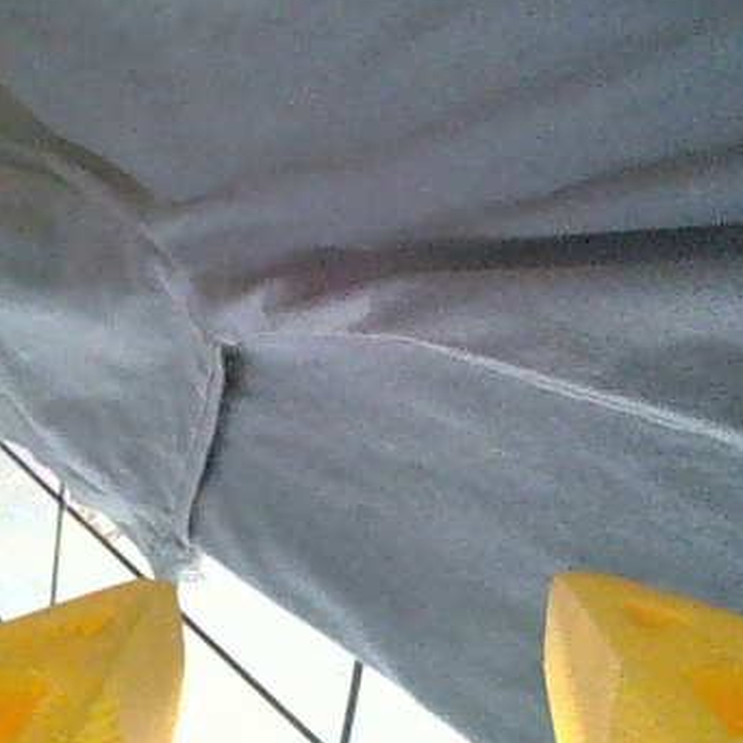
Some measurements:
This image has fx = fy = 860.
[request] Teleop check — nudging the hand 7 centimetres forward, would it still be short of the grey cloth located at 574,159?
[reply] yes
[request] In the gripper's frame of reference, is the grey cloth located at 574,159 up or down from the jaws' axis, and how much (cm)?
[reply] 1.4 up
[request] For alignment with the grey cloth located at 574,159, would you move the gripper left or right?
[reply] right
